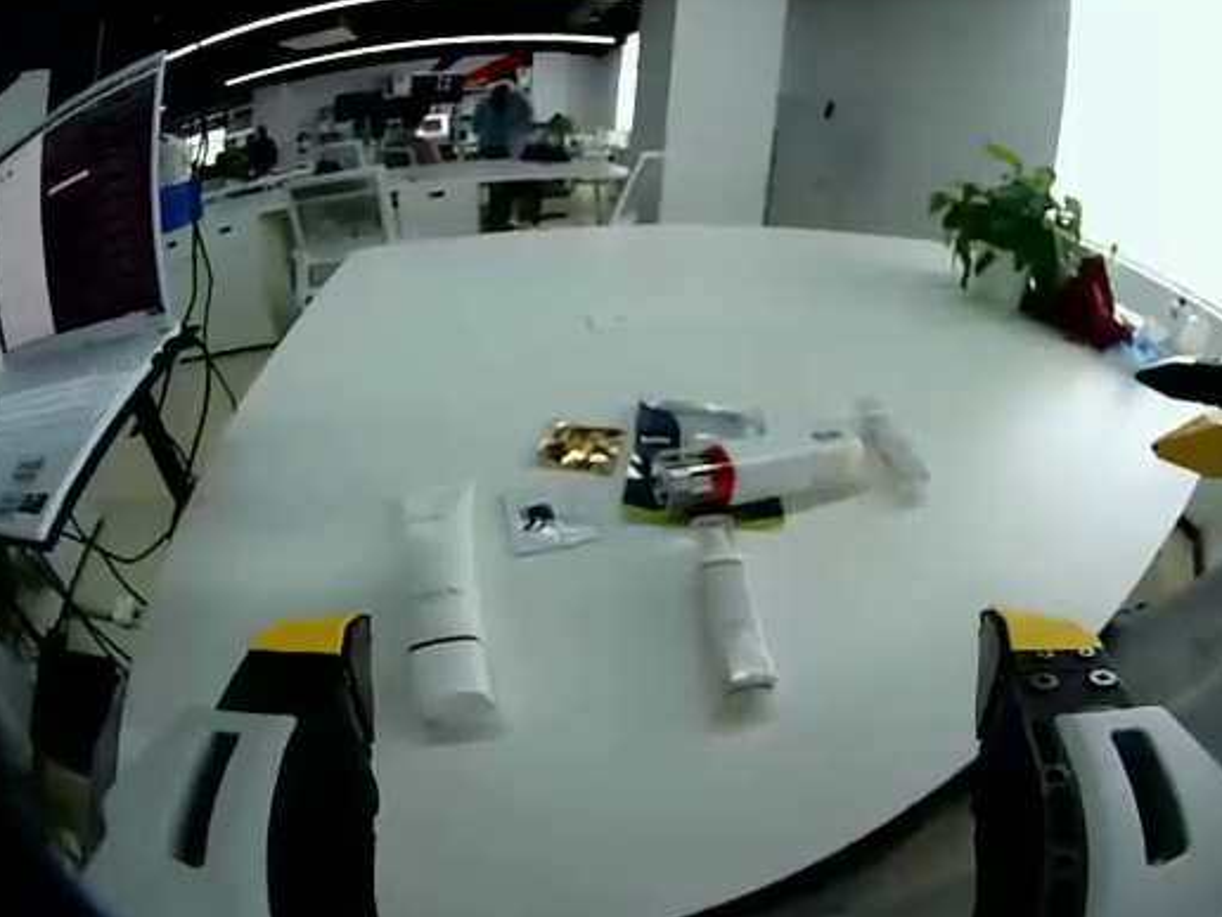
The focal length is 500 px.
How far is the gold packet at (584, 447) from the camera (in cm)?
41.8
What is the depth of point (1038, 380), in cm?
60.9
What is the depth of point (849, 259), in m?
1.071
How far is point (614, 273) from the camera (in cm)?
82.5
